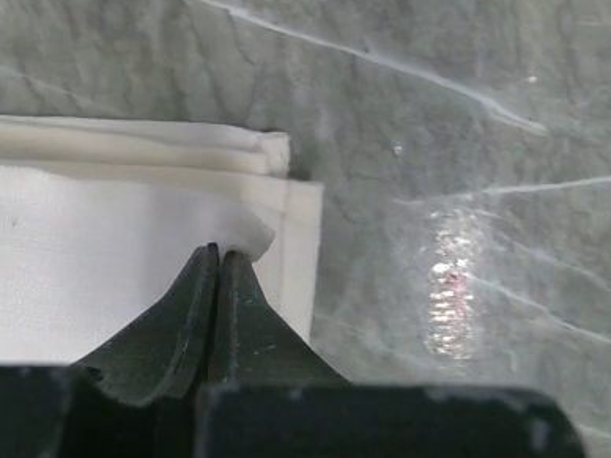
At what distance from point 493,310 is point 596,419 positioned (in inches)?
1.87

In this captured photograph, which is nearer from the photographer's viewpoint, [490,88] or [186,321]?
[186,321]

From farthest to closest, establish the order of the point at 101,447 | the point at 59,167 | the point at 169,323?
the point at 59,167, the point at 169,323, the point at 101,447

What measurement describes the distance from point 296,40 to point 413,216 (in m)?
0.064

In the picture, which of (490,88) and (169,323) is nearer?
(169,323)

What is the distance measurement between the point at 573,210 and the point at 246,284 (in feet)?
0.388

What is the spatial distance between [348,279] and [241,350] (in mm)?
108

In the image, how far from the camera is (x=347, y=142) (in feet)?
0.613

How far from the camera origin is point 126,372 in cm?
7.7

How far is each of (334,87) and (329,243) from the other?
4.7cm

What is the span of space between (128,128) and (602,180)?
144 millimetres

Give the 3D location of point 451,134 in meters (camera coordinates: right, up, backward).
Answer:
(0.043, 0.028, -0.188)

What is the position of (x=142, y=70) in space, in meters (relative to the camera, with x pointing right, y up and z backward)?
(-0.049, 0.048, -0.181)

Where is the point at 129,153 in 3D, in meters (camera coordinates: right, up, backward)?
(-0.054, 0.023, -0.183)

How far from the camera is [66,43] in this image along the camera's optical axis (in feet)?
0.587

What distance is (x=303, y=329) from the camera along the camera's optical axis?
0.193 metres

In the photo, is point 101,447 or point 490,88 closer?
point 101,447

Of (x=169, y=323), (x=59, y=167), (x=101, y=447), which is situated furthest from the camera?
(x=59, y=167)

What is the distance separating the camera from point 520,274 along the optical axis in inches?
7.67

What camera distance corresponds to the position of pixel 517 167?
0.190 meters

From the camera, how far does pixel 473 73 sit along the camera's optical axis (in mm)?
185

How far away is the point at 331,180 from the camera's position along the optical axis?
18.8 cm

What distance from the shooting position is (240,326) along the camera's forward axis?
0.097 m
